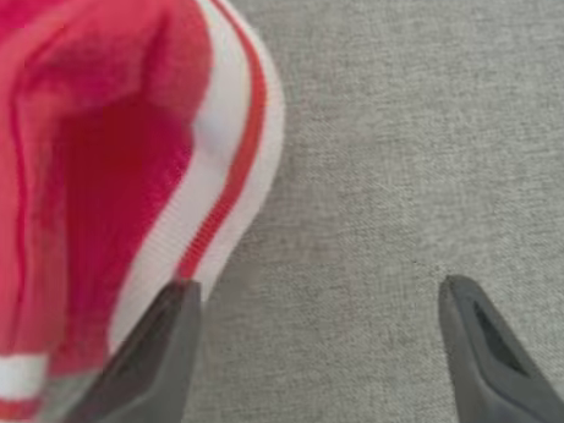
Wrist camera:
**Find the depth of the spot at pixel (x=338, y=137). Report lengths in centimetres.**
Depth: 16.9 cm.

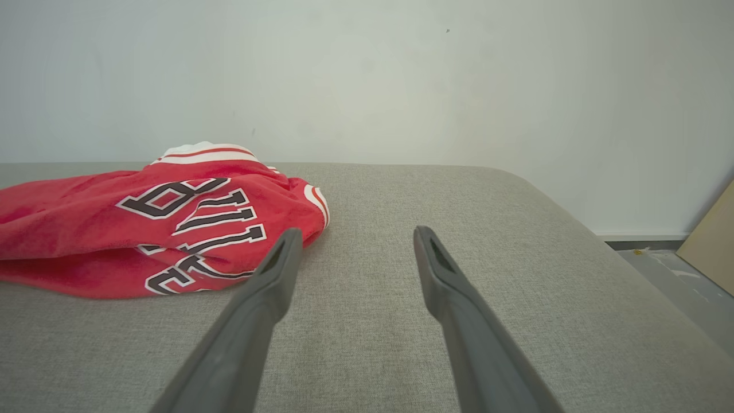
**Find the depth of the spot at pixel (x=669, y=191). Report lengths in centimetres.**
Depth: 77.3 cm.

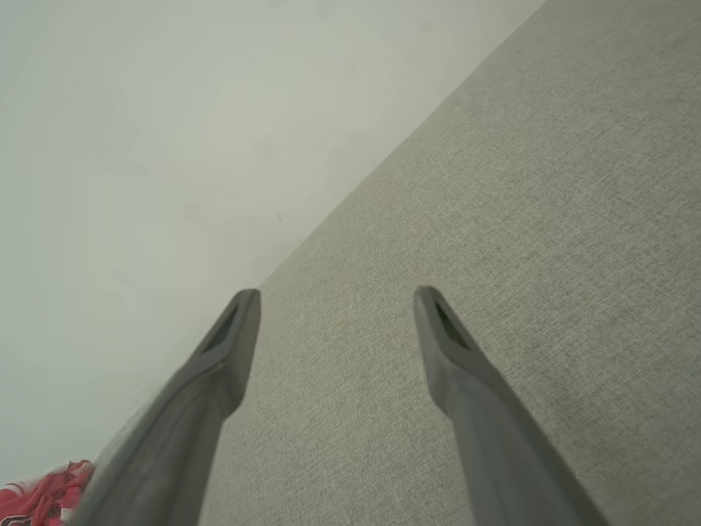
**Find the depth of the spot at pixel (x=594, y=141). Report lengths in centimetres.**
Depth: 22.5 cm.

